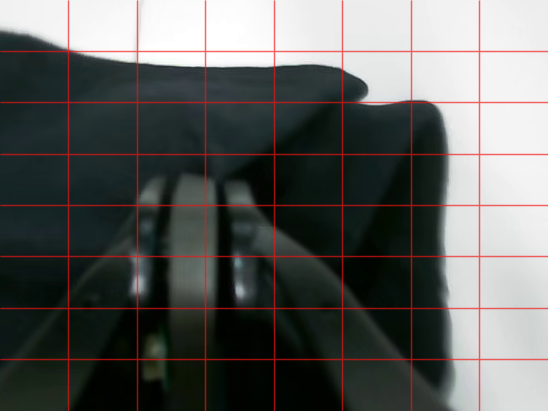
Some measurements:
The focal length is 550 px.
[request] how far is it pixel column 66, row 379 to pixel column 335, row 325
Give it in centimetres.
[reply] 3.9cm
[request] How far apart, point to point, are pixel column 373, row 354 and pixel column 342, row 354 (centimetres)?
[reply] 0.4cm
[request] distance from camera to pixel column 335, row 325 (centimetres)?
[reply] 8.1cm
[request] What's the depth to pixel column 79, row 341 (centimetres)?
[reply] 7.4cm
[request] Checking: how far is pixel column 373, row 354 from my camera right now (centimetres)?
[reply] 7.5cm
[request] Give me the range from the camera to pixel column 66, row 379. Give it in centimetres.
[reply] 6.6cm
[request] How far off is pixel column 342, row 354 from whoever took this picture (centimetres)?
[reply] 7.4cm
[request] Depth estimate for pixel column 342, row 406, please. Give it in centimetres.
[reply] 6.6cm
